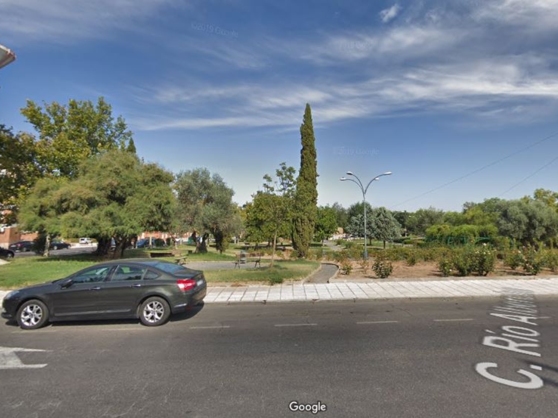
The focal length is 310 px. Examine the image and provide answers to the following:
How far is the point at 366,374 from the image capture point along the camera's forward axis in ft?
15.3

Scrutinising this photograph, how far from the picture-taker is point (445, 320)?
763 cm

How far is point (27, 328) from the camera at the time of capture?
748 cm

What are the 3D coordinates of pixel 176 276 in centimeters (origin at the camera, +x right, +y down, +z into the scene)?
(-261, 172, 799)

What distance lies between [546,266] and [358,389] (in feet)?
58.8

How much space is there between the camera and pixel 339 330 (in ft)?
22.8

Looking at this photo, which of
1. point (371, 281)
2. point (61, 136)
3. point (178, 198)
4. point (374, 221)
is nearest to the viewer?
point (371, 281)

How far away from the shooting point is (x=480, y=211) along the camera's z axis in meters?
59.0

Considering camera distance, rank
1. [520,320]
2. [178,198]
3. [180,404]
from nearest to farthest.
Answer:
[180,404]
[520,320]
[178,198]

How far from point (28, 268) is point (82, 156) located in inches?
547

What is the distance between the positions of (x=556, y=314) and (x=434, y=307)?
2.96m

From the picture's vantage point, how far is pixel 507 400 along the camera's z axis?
152 inches

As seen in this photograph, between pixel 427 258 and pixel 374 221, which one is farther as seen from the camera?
pixel 374 221

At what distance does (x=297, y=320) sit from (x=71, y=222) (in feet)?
63.9

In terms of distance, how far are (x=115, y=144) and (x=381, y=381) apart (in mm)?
36582

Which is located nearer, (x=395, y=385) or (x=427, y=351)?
(x=395, y=385)

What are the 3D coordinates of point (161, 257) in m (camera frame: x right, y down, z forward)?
(-9.81, 4.07, 26.17)

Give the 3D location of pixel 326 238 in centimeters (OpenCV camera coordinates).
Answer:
(1089, 679, 7020)

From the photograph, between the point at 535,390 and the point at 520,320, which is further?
the point at 520,320

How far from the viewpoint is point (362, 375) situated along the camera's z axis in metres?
4.63

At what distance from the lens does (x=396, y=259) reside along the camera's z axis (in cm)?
2163

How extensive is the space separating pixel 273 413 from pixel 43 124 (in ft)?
116

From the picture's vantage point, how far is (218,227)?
3239cm
